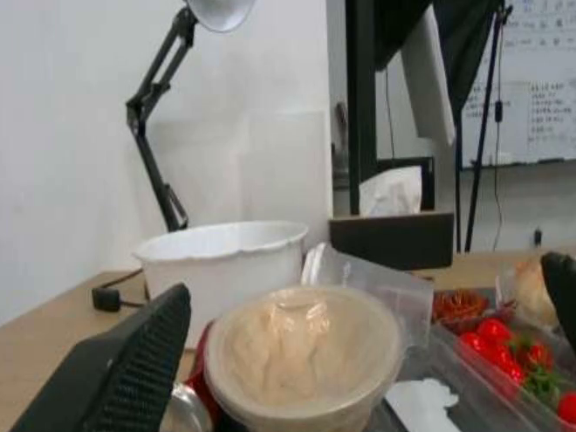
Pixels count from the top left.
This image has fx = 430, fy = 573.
Answer this for the image: the surface at (508, 234) closer to the camera than the surface at (385, 234)? Yes or no? No
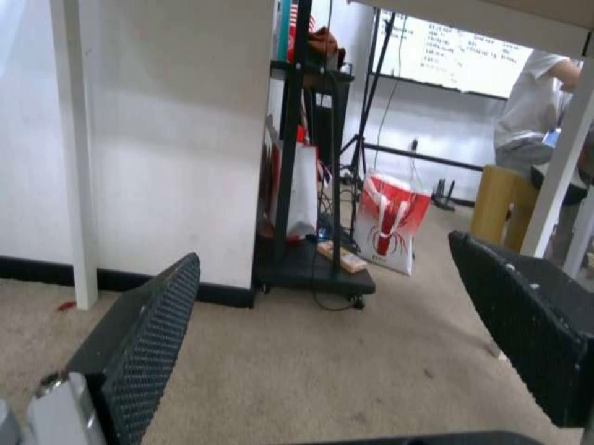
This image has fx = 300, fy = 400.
Answer this for the image: the surface at (425, 131) closer to the camera than the surface at (198, 390)? Yes or no? No
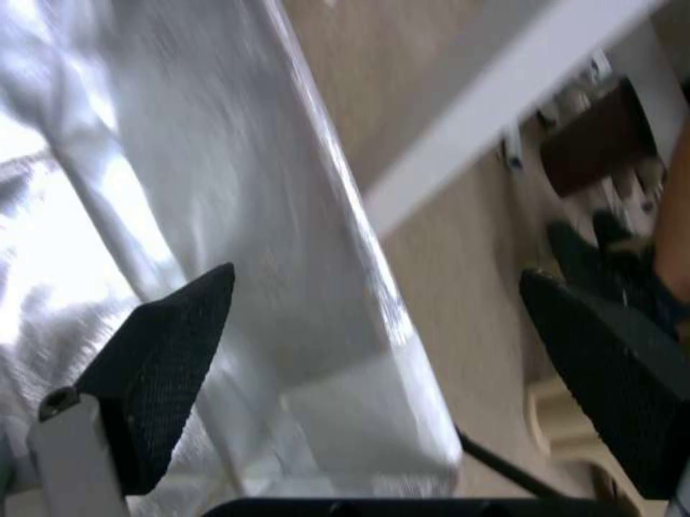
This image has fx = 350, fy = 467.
Answer this for the image: the surface at (655, 49) closer to the camera than the surface at (406, 146)? Yes or no? No
